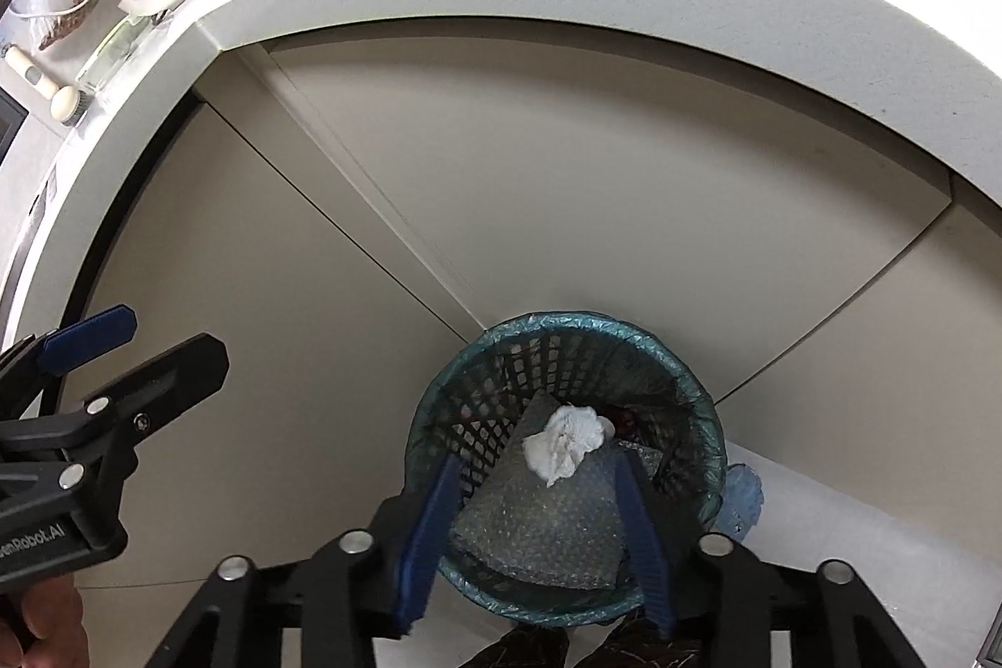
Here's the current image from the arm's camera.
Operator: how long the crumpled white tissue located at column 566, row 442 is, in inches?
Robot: 3.6 inches
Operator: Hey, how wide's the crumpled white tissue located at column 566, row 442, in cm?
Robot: 5.6 centimetres
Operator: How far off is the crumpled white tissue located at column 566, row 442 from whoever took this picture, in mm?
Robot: 445 millimetres
